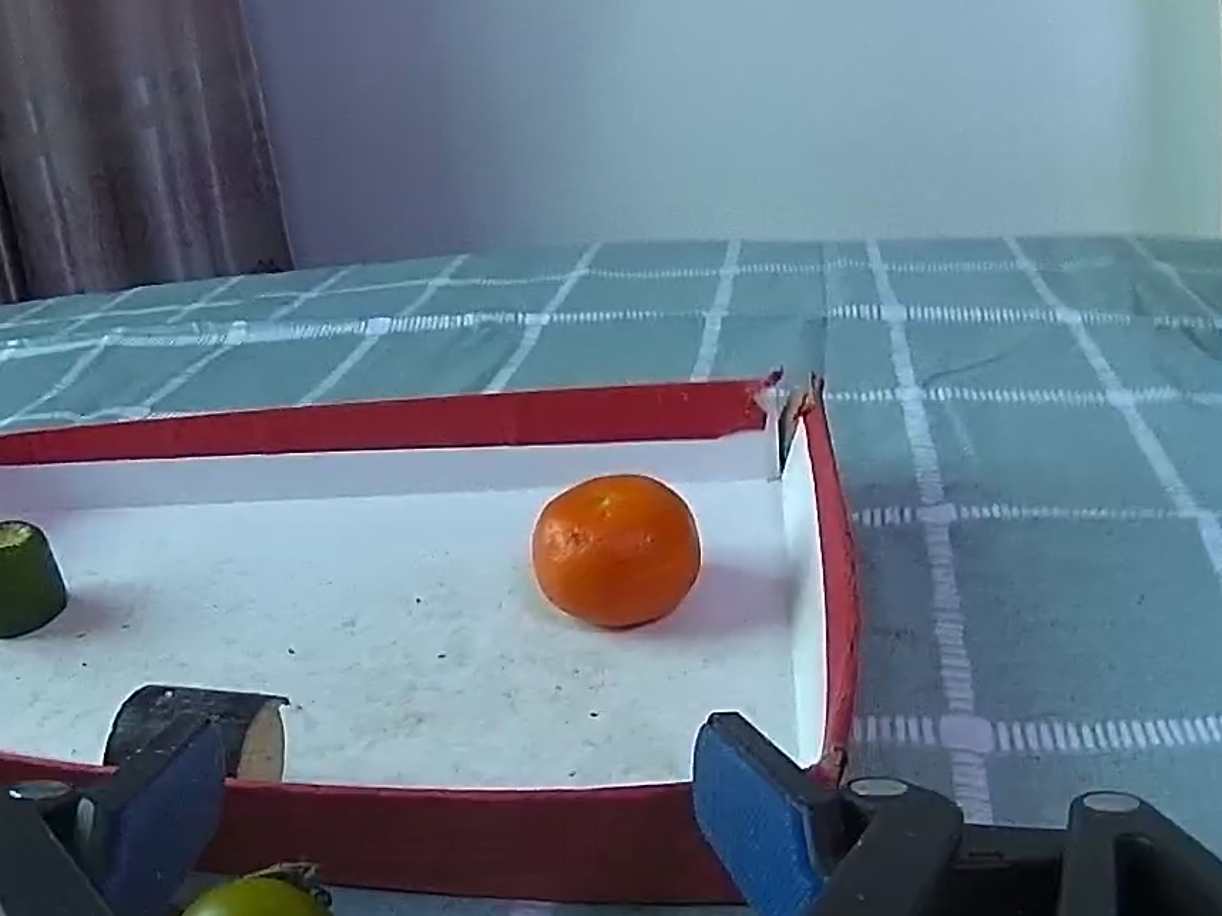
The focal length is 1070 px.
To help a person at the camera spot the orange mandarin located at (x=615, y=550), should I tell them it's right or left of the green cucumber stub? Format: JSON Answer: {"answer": "right"}
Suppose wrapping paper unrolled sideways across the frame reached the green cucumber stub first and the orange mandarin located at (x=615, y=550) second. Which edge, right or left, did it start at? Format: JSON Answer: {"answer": "left"}
